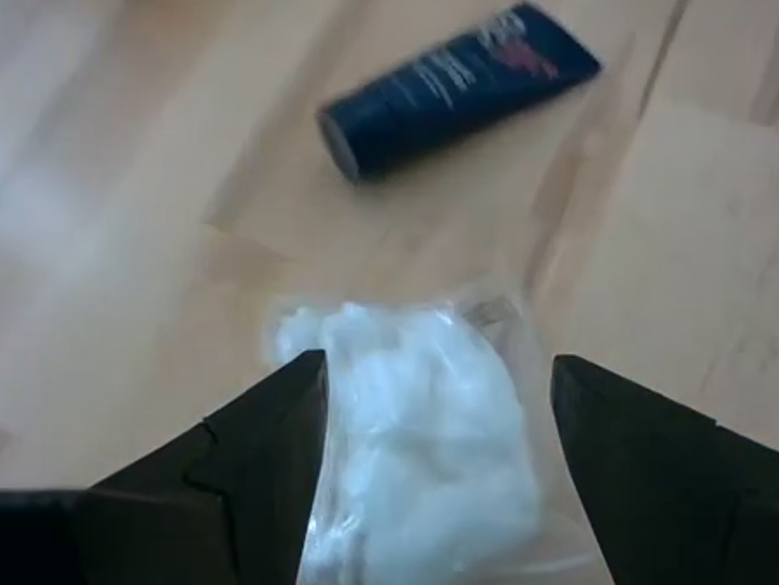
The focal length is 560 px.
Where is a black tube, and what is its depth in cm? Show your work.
Position in the image: (458, 84)
Edge pixels: (434, 48), (477, 133)
Span in pixels = sqrt((477 - 434)^2 + (133 - 48)^2) = 95 px
Actual span: about 3.3 cm
Distance from the camera = focal length * actual span / span in pixels = 560 * 3.3 / 95 = 19.5 cm
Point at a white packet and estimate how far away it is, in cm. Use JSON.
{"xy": [412, 417], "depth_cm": 16.1}
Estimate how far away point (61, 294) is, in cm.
20.7
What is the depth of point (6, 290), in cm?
21.0
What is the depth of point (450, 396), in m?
0.164
